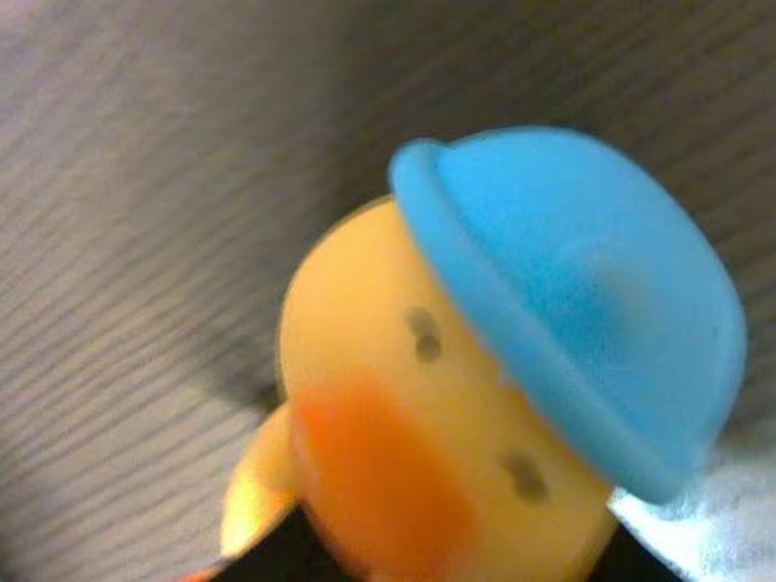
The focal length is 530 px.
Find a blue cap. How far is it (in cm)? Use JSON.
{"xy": [576, 264], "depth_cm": 7.8}
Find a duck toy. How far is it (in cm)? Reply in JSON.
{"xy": [511, 350], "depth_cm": 7.1}
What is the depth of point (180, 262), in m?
0.110
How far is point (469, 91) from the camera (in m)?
0.091
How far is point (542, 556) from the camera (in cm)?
6.3
